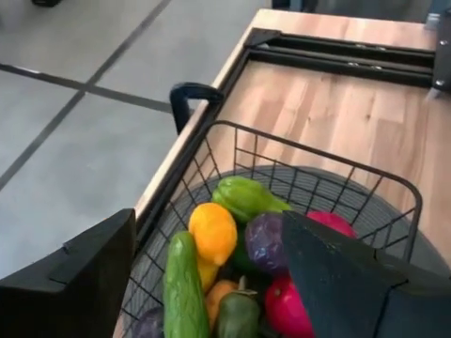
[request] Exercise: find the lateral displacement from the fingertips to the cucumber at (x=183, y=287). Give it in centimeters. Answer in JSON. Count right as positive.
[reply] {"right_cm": -1.3}
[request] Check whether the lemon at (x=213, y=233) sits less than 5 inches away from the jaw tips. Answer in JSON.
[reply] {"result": false}
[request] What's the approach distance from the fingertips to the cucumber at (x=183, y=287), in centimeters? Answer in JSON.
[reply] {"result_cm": 13.7}
